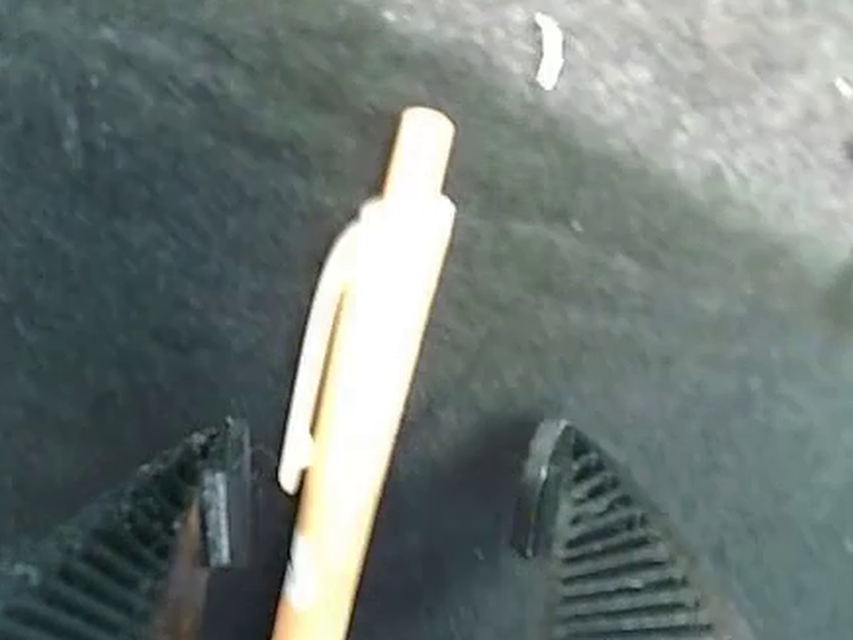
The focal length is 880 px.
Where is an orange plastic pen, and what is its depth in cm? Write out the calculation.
Position in the image: (353, 423)
Endpoints: (284, 437), (388, 464)
Size in pixels = sqrt((388 - 284)^2 + (464 - 437)^2) = 107 px
Real size ≈ 1.6 cm
Depth = focal length * real size / size in pixels = 880 * 1.6 / 107 = 13.2 cm
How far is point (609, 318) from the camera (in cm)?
12.3
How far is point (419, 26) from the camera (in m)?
0.106
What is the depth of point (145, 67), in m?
0.109
